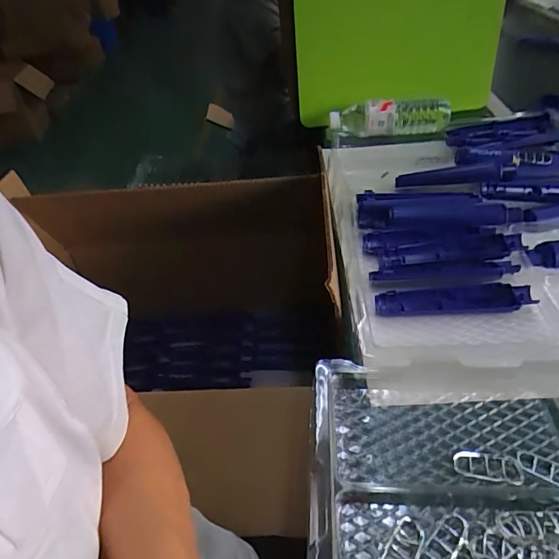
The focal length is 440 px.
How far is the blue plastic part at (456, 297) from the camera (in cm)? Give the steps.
Endpoints: (375, 306), (538, 300)
Physical span ≈ 18.6 cm
Span in the image = √((538 − 375)² + (306 − 300)²) = 163 px
Distance from the camera = focal length × physical span ÷ span in the image = 440 × 18.6 ÷ 163 = 50.2 cm
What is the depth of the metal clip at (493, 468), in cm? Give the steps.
Endpoints: (452, 462), (523, 472)
Physical span ≈ 5.8 cm
Span in the image = √((523 − 452)² + (472 − 462)²) = 72 px
Distance from the camera = focal length × physical span ÷ span in the image = 440 × 5.8 ÷ 72 = 35.4 cm
